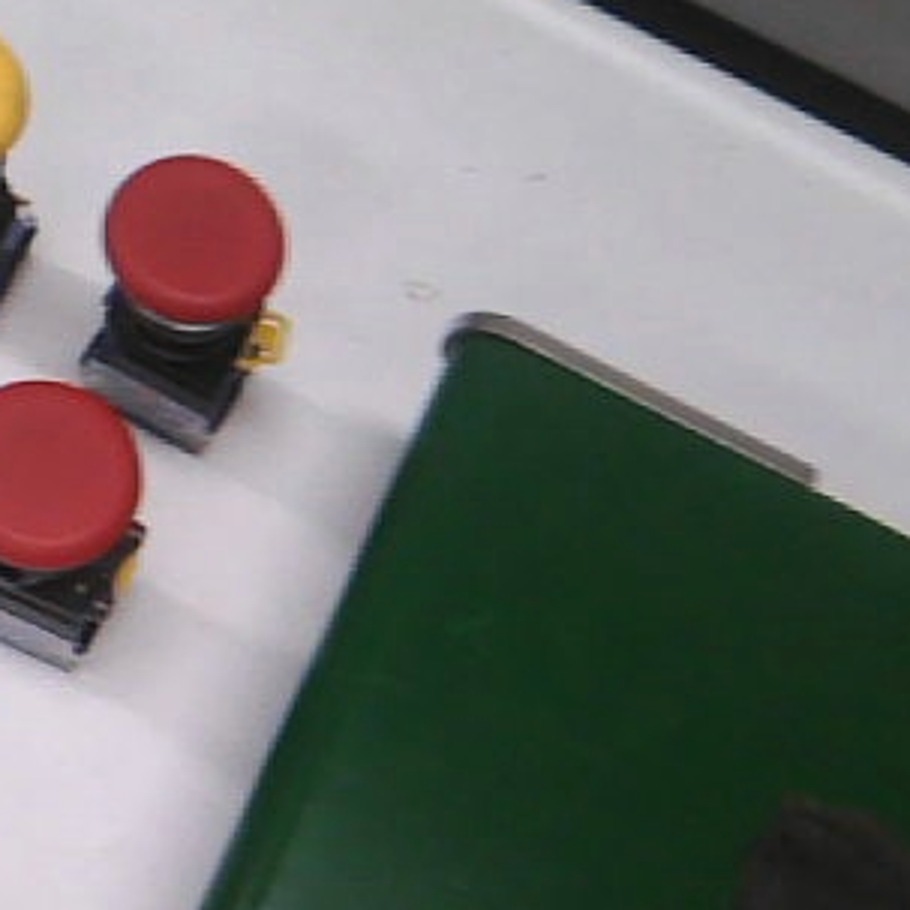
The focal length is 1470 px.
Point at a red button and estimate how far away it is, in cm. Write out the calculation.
Position in the image: (43, 458)
Endpoints: (42, 382), (42, 569)
Size in the image = 569 - 382 = 187 px
True size ~ 3.7 cm
Distance from the camera = focal length * true size / size in the image = 1470 * 3.7 / 187 = 29.1 cm
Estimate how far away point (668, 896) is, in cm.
27.5
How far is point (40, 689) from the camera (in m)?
0.338
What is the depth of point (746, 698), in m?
0.291
